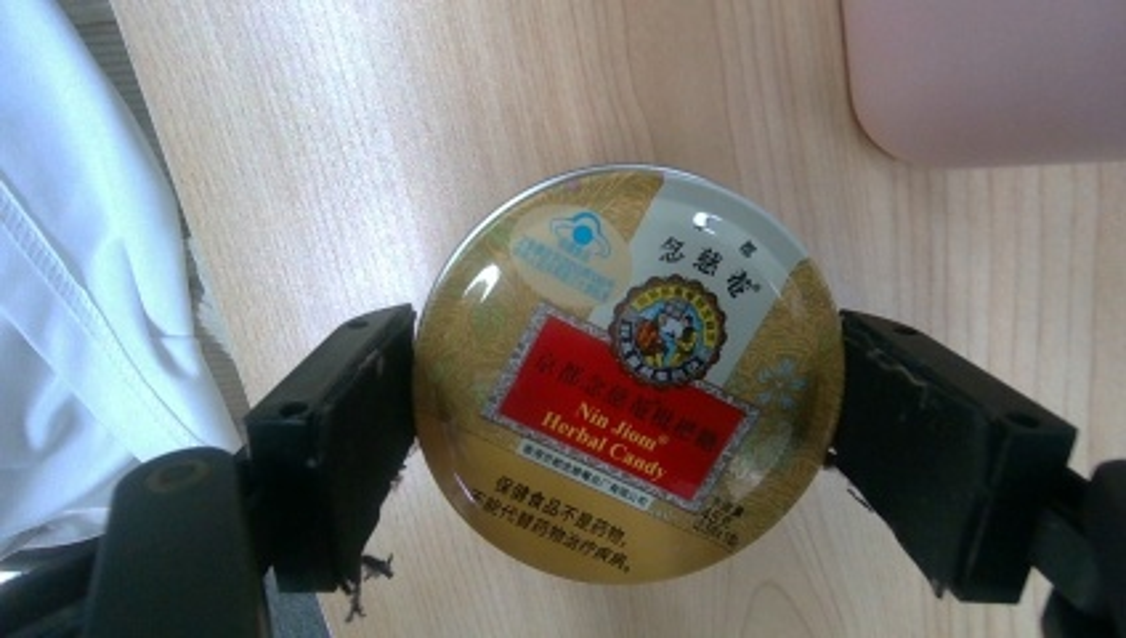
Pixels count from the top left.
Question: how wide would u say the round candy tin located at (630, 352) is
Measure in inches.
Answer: approximately 2.5 in

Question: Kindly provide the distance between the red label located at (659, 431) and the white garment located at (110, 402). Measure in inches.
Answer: approximately 8.0 in

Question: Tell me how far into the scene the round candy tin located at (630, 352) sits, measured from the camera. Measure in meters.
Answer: approximately 0.083 m

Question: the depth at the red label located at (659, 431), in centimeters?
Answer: approximately 8.6 cm

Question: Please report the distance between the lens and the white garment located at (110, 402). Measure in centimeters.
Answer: approximately 19.6 cm

